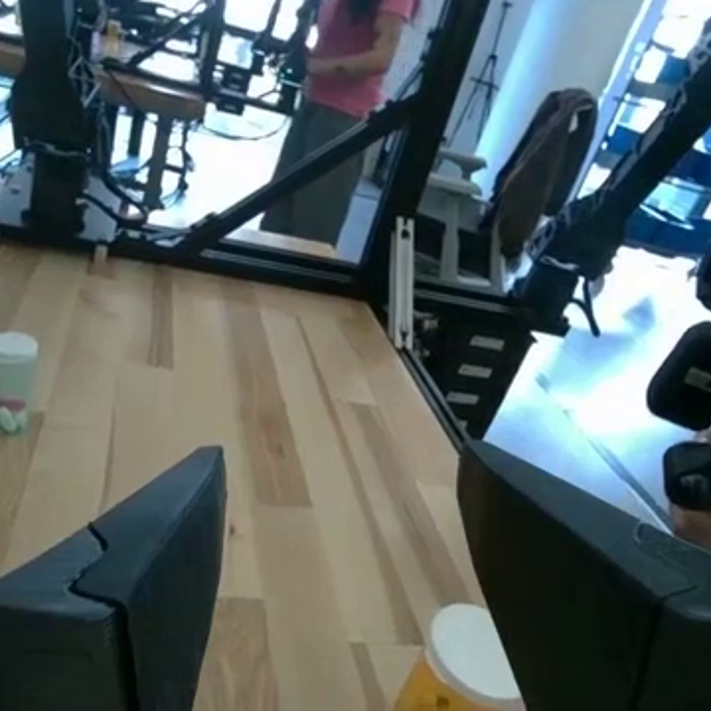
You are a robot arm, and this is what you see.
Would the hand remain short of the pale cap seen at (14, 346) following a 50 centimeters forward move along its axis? no
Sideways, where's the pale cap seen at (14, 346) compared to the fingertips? left by 17.1 centimeters
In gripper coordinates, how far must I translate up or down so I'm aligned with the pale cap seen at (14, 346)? down by 6.6 centimeters
